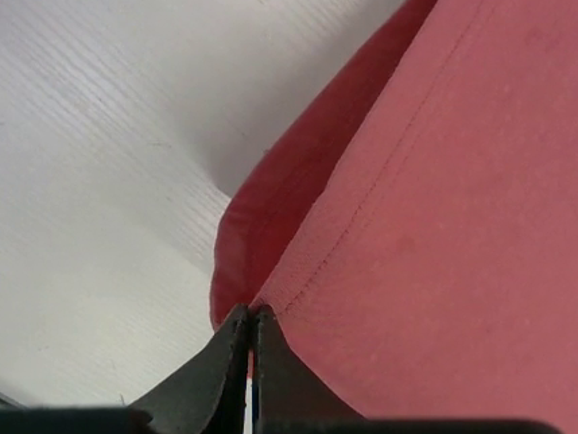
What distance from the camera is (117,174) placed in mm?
229

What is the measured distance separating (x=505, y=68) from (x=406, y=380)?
156 mm

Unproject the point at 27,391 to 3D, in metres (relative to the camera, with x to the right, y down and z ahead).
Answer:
(-0.135, 0.090, 0.261)

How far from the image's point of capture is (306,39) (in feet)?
0.721

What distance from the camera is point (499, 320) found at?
269mm

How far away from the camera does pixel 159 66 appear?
0.216m

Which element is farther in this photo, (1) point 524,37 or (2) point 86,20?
(1) point 524,37

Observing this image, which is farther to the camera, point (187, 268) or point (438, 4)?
point (187, 268)

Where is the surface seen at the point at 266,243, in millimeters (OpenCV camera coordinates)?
(-10, 12, 226)

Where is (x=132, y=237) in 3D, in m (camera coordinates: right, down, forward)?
(-0.072, 0.010, 0.240)

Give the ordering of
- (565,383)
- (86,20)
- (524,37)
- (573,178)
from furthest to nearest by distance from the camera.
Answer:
(565,383) > (573,178) > (524,37) > (86,20)

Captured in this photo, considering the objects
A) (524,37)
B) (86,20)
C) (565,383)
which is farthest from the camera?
(565,383)

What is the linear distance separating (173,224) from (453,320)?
5.79 inches

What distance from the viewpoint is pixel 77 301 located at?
0.811ft

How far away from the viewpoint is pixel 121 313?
0.252 metres

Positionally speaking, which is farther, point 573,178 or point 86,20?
point 573,178

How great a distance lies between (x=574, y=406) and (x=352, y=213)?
17.8 centimetres

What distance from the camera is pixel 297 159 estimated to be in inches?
8.88

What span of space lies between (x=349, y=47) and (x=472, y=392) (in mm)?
186

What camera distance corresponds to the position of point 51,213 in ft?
0.759

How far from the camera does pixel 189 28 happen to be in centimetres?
21.3

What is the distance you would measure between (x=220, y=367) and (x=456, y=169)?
179 mm
